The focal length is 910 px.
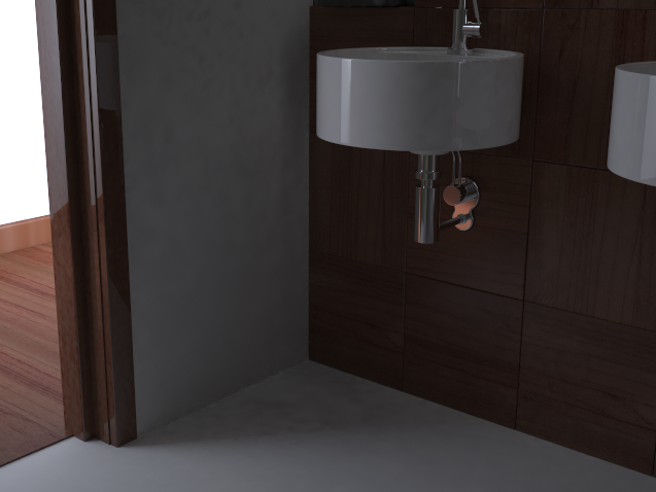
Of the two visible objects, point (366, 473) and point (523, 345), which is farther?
point (523, 345)

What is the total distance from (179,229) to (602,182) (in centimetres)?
92

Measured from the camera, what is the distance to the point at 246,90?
215cm

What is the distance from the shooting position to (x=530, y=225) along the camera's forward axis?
2.02 meters

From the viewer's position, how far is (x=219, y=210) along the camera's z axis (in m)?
2.16

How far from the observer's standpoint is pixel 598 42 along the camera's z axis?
184cm

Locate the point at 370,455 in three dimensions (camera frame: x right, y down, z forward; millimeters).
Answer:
(92, 461, 2028)

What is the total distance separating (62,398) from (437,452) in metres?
0.93

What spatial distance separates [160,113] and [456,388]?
37.9 inches

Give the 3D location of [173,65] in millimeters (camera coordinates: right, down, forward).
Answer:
(-336, -394, 1966)

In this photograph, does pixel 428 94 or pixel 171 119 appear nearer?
pixel 428 94

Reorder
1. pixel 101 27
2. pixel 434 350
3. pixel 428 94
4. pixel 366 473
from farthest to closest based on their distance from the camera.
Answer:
pixel 434 350 → pixel 366 473 → pixel 101 27 → pixel 428 94

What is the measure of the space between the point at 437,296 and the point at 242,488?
0.66 metres

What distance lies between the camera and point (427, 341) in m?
2.26

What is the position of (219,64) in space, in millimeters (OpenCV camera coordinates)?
(-248, -416, 2073)

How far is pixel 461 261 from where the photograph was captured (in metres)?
2.15

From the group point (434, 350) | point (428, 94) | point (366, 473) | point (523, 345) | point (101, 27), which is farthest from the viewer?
point (434, 350)

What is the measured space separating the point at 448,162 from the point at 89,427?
102cm

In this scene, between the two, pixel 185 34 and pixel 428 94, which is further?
pixel 185 34

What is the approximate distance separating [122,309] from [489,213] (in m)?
0.84

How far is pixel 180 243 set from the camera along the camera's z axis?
6.82 ft

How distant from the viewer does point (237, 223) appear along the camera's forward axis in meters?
2.21

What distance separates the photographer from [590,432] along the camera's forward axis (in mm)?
2031
